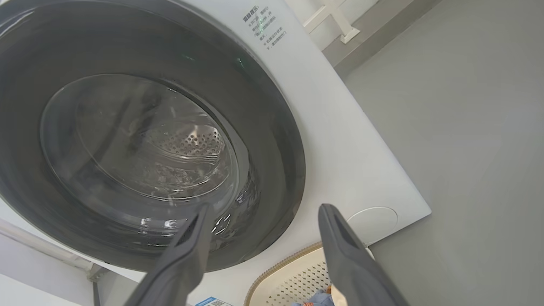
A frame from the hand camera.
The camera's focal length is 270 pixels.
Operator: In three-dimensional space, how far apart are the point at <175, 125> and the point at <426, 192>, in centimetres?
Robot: 53.8 centimetres
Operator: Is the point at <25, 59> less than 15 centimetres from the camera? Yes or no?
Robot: no
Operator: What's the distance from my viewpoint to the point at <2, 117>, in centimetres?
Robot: 32.6 centimetres
